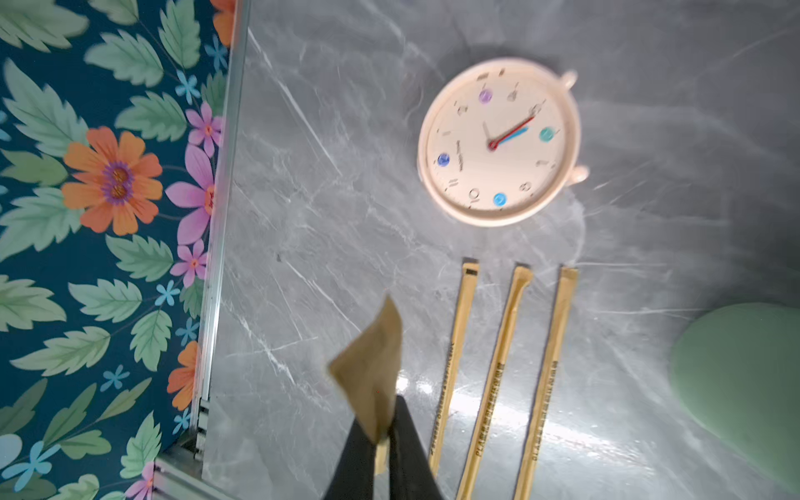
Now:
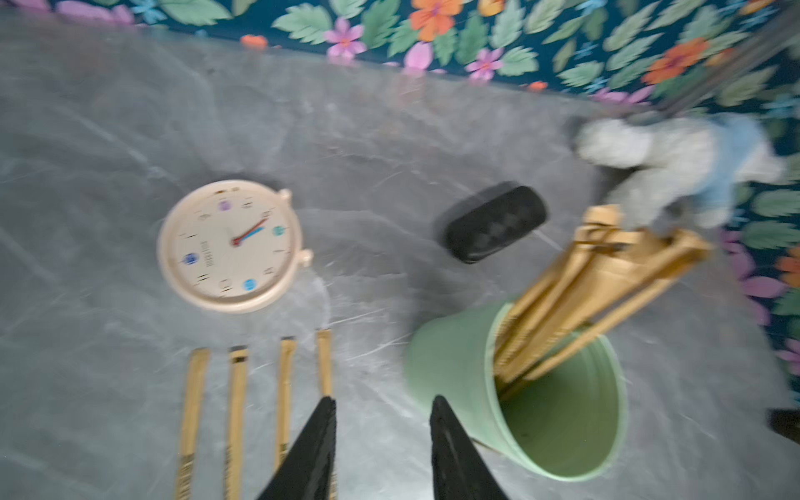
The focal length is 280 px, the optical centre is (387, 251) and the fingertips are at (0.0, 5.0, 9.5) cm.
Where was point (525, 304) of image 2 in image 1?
out of view
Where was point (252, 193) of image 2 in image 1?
[520, 78]
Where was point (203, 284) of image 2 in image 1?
[452, 191]
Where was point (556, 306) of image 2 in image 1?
out of view
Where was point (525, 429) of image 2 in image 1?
out of view
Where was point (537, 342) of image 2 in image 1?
out of view
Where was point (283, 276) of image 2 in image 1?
[543, 197]
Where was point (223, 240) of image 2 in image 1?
[479, 141]
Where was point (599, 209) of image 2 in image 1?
out of view
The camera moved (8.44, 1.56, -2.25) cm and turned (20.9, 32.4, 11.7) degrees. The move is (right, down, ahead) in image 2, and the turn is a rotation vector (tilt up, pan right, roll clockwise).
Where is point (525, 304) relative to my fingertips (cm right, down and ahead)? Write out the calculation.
Same point in image 1: out of view, so can't triangulate
Depth ≈ 18.0 cm
Right of the camera ≈ 8.9 cm
Down from the camera ≈ 3.2 cm
From the fingertips = (right, down, depth) − fingertips = (8.9, 3.2, 18.0) − (0.0, 5.0, 9.5) = (8.9, -1.8, 8.5) cm
Is that point where the fingertips would close? no
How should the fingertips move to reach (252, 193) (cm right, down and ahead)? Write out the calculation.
Same point in image 1: (520, 78)
Lens distortion: small
Without the rotation = (520, 78) rotated by (-20.9, -32.4, -11.7) degrees = (325, 201)
Parallax in x = 325 − 252 = 73 px
Pixels from centre = 325 − 387 = -62 px
Depth = (focal length × move right − pixels from centre × move ahead) ÷ parallax = (280 × 8.44 − (-62) × (-2.25)) ÷ 73 = (2363.2 − 139.5) ÷ 73 = 2223.7 ÷ 73 = 30.5 cm
Right of the camera ≈ -14.6 cm
Down from the camera ≈ -5.8 cm
From the fingertips = (right, down, depth) − fingertips = (-14.6, -5.8, 30.5) − (0.0, 5.0, 9.5) = (-14.6, -10.8, 21.0) cm
Is that point where the fingertips would close? no
